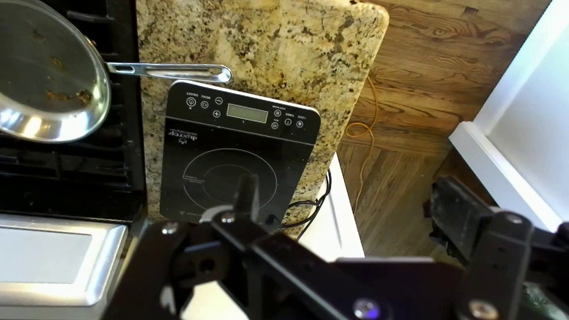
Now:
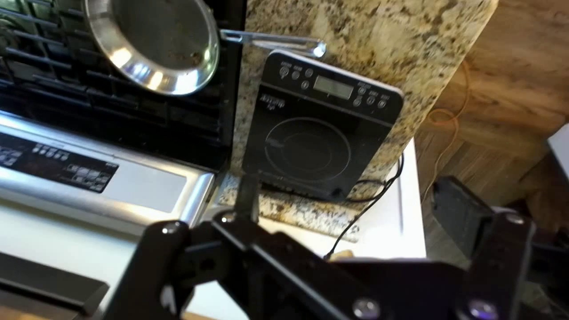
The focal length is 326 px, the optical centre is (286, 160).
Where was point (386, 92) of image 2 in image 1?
[302, 112]
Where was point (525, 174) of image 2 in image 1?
[436, 172]
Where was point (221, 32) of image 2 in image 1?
[109, 65]
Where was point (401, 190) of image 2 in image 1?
[333, 205]
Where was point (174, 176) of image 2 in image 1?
[76, 236]
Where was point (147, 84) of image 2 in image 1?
[21, 133]
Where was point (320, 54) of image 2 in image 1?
[225, 80]
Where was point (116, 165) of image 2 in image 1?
out of view
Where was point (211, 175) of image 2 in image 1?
[123, 227]
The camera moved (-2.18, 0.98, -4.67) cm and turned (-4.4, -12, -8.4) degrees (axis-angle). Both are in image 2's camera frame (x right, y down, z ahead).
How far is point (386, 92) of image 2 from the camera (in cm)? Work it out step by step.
In image 1: (302, 112)
Lens distortion: small
With the camera's turn undone = (302, 112) rotated by (4.4, 12, 8.4) degrees = (382, 92)
Parallax in x = 382 − 386 = -4 px, too small to triangulate
Depth by eye ≈ 64.7 cm
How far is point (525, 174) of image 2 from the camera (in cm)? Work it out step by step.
In image 1: (436, 172)
Lens distortion: small
With the camera's turn undone = (436, 172) rotated by (4.4, 12, 8.4) degrees = (526, 177)
Parallax in y = 177 − 174 = 3 px, too small to triangulate
Depth by eye ≈ 191.6 cm
